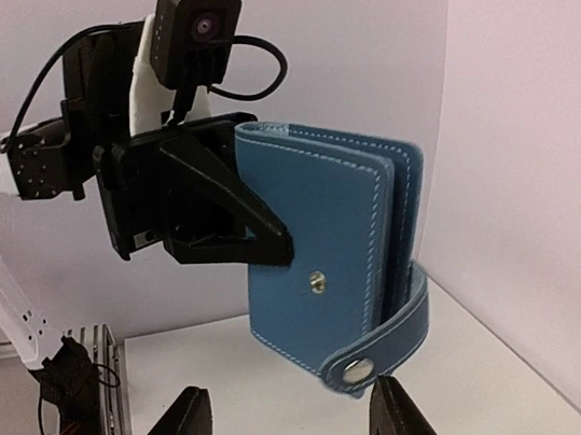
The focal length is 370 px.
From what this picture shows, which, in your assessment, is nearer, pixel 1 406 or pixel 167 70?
pixel 167 70

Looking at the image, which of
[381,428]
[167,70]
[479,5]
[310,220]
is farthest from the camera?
[479,5]

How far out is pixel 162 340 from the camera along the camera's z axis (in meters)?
0.674

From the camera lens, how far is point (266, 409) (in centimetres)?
54.2

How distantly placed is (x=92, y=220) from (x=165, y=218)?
1.572ft

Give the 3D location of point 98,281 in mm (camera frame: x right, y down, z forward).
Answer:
(-361, 121, 628)

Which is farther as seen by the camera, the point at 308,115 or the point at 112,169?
the point at 308,115

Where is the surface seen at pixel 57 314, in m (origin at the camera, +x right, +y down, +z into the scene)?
(-0.462, 0.195, 0.620)

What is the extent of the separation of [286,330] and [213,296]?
0.616m

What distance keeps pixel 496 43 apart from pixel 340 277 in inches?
27.10

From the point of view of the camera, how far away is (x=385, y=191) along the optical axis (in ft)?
0.345

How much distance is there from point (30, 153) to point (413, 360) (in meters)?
0.664

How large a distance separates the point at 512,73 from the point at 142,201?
26.36 inches

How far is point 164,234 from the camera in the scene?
19.4cm

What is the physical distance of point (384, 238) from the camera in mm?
111

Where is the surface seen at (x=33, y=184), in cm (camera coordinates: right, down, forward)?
(-20.4, -2.6, 24.6)

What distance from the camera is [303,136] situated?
5.36 inches

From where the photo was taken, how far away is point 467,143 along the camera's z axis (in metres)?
0.712

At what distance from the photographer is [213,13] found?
0.491 ft

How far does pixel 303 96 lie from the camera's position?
0.631 meters

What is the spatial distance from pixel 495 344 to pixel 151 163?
735 mm

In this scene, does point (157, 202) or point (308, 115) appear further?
point (308, 115)

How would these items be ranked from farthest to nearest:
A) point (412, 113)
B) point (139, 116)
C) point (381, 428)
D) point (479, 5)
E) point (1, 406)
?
1. point (412, 113)
2. point (479, 5)
3. point (1, 406)
4. point (139, 116)
5. point (381, 428)
